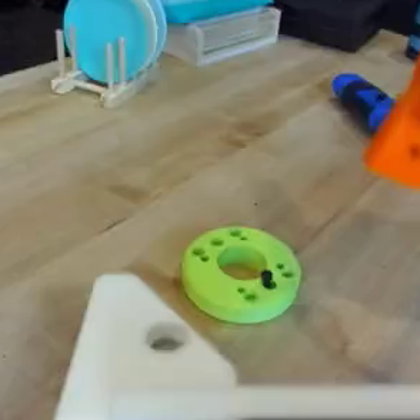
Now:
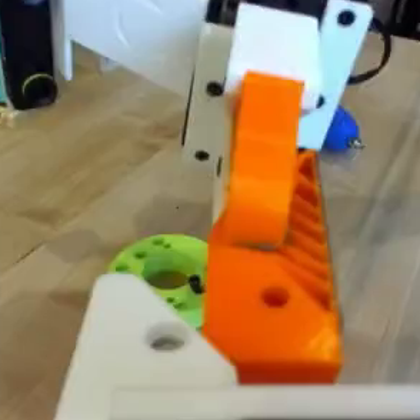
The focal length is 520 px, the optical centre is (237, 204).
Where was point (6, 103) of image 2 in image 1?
[107, 84]
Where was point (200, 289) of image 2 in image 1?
[270, 284]
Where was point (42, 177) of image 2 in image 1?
[132, 157]
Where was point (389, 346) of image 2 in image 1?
out of view
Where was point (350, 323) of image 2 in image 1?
[417, 343]
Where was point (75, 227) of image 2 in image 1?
[157, 208]
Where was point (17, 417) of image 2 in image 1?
hidden
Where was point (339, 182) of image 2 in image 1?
out of view
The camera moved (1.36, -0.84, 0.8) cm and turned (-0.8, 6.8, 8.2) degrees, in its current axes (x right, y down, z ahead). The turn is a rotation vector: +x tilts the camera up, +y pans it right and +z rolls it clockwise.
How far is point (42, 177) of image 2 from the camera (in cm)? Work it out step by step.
Match in image 1: (132, 157)
Lens distortion: small
Without the rotation = (132, 157) rotated by (0.8, -6.8, -8.2) degrees = (59, 169)
Disparity in x = 59 - 42 = 17 px
Pixels from centre = 59 - 237 = -178 px
Depth = (focal length · move right - pixels from centre · move ahead) / disparity = (520 · 1.36 - (-178) · 0.8) / 17 = (707.2 - (-142.4)) / 17 = 849.6 / 17 = 50.0 cm
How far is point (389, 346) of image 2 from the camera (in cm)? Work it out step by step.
Match in image 1: out of view, so can't triangulate
Depth ≈ 35.8 cm
